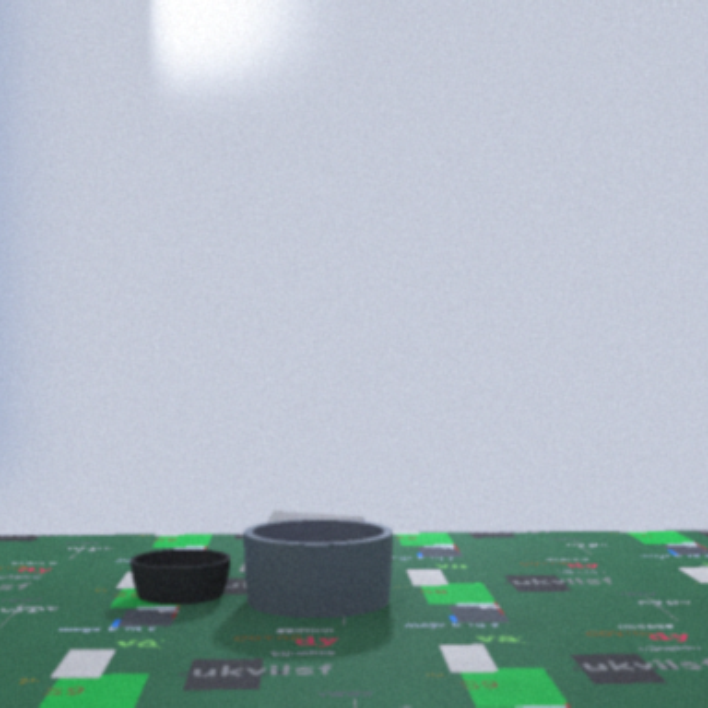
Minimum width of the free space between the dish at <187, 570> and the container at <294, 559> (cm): 0.9 cm
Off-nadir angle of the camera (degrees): 89 deg
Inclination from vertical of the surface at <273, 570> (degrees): 2 deg
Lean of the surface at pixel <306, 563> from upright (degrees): 1 deg
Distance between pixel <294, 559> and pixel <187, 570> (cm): 5.9 cm
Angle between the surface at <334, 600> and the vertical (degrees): 5 deg
